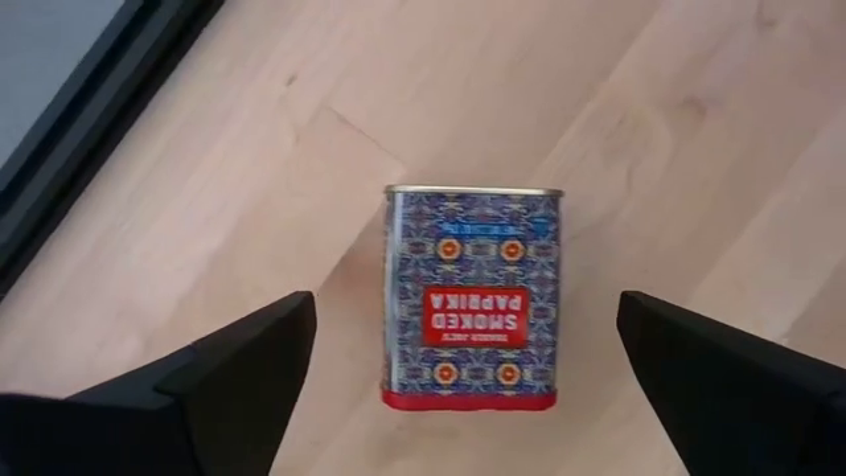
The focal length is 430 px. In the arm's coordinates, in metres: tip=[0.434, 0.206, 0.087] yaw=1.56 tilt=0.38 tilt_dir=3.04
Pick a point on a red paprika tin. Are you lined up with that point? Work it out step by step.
Red paprika tin: at (471, 237)
Going straight down, the gripper lands at: (451, 301)
Error right in the image: about 0.007 m
Error up in the image: about 0.022 m
Image right, in the arm's axes = (cos(yaw), sin(yaw)) = (cos(1.56), sin(1.56)) = (0.011, 1.000)
Image up, in the arm's axes = (-sin(yaw), cos(yaw)) = (-1.000, 0.011)
Move = error right * image right + error up * image up = 0.007 * (0.011, 1.000) + 0.022 * (-1.000, 0.011) = (-0.022, 0.007) m
Goal = tip + move = (0.434, 0.206) + (-0.022, 0.007) = (0.412, 0.213) m
Distance to move = sqrt((-0.022)^2 + 0.007^2) = 0.023 m
Lined up (within 0.02 m)? 0.023 >= 0.02, so no
